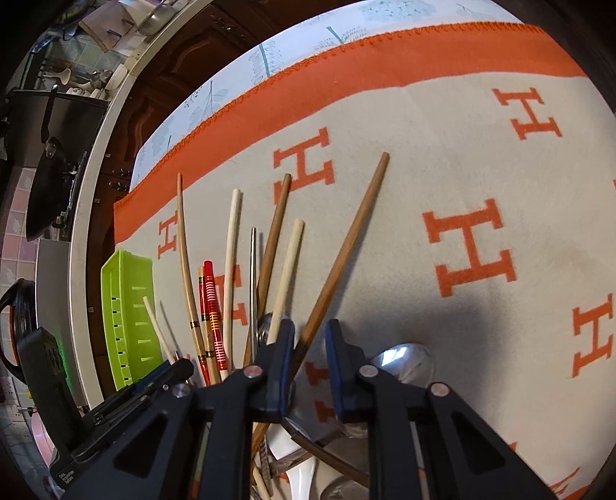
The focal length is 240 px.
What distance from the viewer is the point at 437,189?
11.0 centimetres

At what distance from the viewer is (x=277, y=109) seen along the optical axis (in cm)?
16.6

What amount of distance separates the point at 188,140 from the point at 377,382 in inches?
11.77

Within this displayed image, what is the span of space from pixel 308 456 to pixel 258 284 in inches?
5.01

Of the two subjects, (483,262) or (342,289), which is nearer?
(483,262)

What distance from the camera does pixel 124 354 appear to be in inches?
9.91

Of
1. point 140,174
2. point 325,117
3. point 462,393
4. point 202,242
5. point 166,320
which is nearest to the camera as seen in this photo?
point 462,393

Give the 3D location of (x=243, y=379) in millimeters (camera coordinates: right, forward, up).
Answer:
(-23, 75, -41)

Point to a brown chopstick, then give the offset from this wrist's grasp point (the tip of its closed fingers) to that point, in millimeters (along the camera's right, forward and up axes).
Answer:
[346, 250], offset (20, -1, 44)

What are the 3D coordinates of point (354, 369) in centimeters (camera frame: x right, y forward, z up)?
(1.7, 8.3, -4.0)

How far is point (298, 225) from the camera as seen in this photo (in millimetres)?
147

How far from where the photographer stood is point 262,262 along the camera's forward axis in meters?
0.154

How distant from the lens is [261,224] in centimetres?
16.3

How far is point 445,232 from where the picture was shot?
10.8cm

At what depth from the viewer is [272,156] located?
6.44 inches

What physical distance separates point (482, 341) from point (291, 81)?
241 millimetres

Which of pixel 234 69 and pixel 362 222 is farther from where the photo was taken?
pixel 234 69

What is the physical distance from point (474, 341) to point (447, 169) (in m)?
0.095
